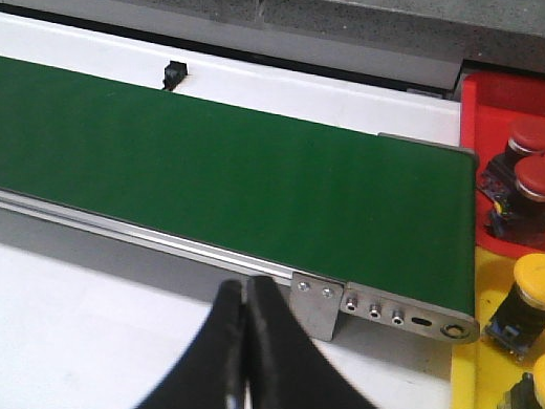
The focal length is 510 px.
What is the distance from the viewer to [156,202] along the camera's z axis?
36.2 cm

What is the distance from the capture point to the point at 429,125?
1.791ft

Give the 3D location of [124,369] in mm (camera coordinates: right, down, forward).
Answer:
(-101, 112, 354)

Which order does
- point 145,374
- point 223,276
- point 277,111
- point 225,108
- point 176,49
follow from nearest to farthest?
point 145,374
point 223,276
point 225,108
point 277,111
point 176,49

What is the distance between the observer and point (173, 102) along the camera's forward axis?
17.29 inches

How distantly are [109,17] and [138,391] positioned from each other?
1.550 ft

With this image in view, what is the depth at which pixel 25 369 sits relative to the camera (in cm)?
34.9

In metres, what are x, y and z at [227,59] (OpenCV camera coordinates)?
(-0.054, -0.176, 0.615)

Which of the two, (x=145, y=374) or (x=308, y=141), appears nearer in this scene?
(x=145, y=374)

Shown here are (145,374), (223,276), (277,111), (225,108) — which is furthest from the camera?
(277,111)

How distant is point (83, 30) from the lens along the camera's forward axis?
2.110ft

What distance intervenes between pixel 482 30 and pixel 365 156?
0.210 m

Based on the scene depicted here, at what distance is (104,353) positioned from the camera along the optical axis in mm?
360

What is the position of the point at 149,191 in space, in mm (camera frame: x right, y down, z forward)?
(-89, -9, 369)

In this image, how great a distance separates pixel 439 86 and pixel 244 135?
0.903ft

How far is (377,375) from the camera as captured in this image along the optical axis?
0.362m

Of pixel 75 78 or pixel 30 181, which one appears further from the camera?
pixel 75 78

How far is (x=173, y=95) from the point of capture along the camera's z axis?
44.6cm

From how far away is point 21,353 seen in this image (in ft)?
1.169

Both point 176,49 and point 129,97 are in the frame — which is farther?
point 176,49

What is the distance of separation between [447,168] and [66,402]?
0.314m

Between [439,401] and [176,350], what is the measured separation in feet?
0.585

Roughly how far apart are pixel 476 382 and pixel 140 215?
251 millimetres
